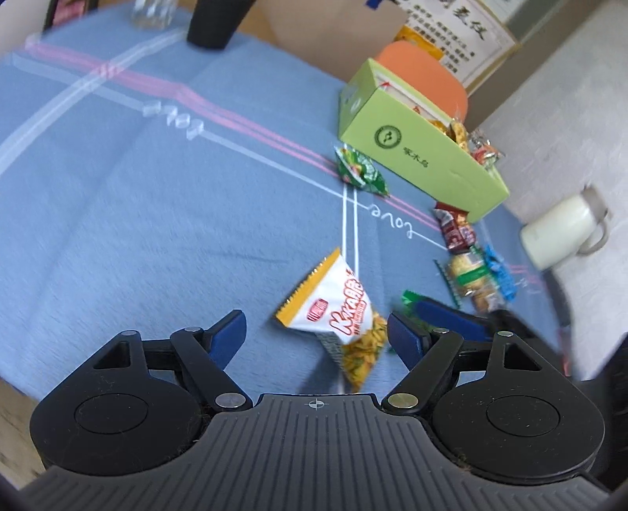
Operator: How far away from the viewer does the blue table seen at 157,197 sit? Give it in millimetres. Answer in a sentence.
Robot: From the viewpoint of this photo, the blue table seen at 157,197 is 184 mm away.
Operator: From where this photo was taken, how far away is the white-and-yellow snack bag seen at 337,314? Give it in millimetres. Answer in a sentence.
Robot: In camera coordinates, the white-and-yellow snack bag seen at 337,314 has a depth of 181 mm.
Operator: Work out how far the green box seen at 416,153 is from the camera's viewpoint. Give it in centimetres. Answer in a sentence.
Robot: From the lens, the green box seen at 416,153 is about 36.7 cm away.
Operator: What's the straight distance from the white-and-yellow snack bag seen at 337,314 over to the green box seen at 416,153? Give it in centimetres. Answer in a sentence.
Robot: In the real scene, the white-and-yellow snack bag seen at 337,314 and the green box seen at 416,153 are separated by 27.8 cm, point to point.
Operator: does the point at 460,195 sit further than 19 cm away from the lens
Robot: Yes.
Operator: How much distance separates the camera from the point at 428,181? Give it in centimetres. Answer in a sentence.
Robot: The estimated depth of the point at 428,181 from the camera is 39.9 cm.
